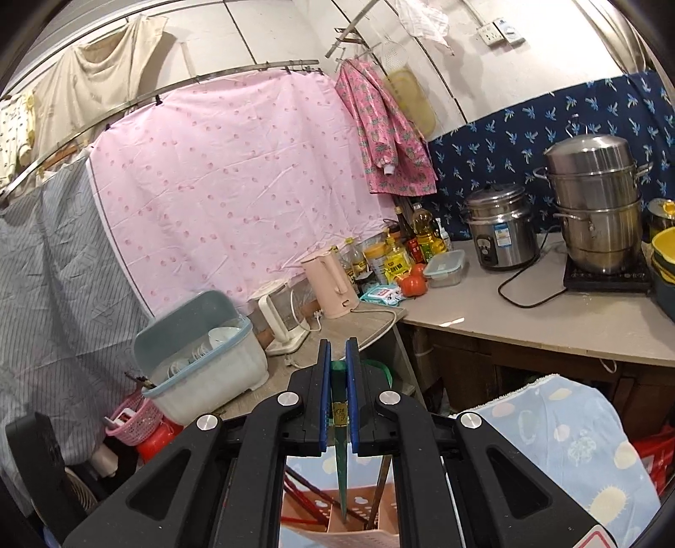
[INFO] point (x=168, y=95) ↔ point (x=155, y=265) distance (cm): 70.7
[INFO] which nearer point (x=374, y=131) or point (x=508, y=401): point (x=508, y=401)
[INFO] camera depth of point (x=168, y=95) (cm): 68.1
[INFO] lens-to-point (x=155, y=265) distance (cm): 76.2
